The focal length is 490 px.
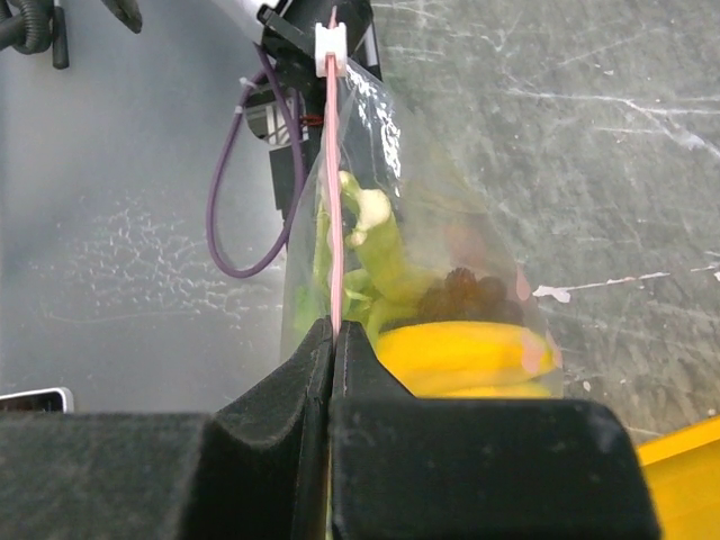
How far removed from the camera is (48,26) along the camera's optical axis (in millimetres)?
583

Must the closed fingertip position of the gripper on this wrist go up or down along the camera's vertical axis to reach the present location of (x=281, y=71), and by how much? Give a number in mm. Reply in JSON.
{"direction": "up", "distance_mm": 185}

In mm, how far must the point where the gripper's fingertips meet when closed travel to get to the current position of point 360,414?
115

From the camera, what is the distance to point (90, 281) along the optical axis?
0.540 m

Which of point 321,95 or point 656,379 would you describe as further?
point 321,95

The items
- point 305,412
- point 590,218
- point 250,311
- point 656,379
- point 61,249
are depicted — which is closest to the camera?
point 305,412

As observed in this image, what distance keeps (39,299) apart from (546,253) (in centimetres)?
54.8

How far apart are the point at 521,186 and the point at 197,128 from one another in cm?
34.9

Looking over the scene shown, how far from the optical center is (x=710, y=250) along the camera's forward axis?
1.340 feet

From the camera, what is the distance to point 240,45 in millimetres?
540

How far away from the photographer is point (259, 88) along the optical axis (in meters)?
0.521

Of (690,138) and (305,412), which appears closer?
(305,412)

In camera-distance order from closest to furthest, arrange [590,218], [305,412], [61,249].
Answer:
[305,412] < [590,218] < [61,249]

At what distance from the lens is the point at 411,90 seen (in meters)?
0.491

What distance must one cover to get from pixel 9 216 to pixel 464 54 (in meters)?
0.556

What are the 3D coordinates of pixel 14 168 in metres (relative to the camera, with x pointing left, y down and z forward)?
(0.424, -0.125, 0.592)

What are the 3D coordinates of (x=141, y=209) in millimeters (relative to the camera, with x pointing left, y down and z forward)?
(242, -67, 538)

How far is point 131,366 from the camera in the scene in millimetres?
513

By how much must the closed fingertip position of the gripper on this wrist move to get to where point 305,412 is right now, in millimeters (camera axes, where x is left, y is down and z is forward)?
(3, 5, -71)

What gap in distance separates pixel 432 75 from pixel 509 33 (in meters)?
0.084

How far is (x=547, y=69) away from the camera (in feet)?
1.521

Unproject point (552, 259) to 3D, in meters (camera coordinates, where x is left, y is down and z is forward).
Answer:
(-0.173, -0.010, 0.436)

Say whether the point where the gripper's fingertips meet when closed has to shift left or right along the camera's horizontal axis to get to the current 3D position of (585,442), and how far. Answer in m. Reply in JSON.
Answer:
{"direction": "right", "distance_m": 0.021}

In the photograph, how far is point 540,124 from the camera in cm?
45.7

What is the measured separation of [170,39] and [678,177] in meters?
0.552

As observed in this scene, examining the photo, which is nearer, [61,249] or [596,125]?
[596,125]

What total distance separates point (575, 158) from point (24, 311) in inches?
24.12
